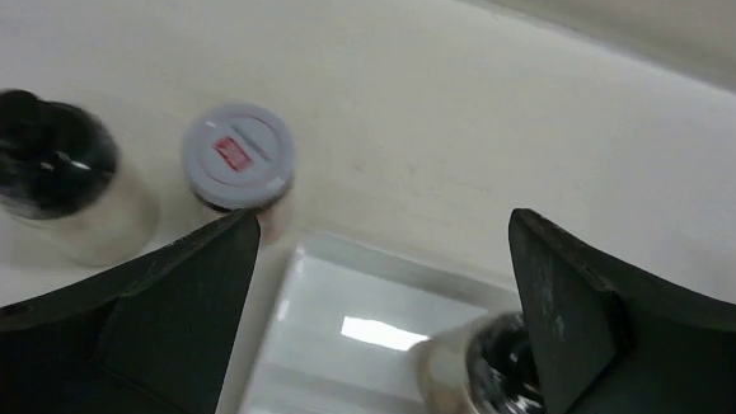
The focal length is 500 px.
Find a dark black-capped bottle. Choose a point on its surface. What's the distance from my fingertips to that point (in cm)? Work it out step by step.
Where the fingertips would meet: pixel (381, 221), depth ≈ 14.9 cm
Dark black-capped bottle: pixel (69, 184), depth ≈ 23.7 cm
Forward = object depth − fingertip depth = 23.7 − 14.9 = 8.8 cm
Right of the fingertips ≈ -15.4 cm
Down from the fingertips ≈ -0.8 cm
Distance = √(forward² + right² + down²) = √(8.8² + (-15.4)² + (-0.8)²) = 17.8 cm
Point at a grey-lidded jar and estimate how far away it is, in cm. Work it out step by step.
Pixel: (238, 146)
Edge pixels: (185, 170), (293, 175)
Apparent size = √((293 − 185)² + (175 − 170)²) = 108 px
Real size ≈ 5.7 cm
Depth = focal length × real size / apparent size = 500 × 5.7 / 108 = 26.4 cm
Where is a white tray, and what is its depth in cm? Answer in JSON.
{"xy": [332, 396], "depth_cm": 31.7}
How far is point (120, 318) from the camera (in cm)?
7.9
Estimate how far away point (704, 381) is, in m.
0.053
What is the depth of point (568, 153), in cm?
44.9
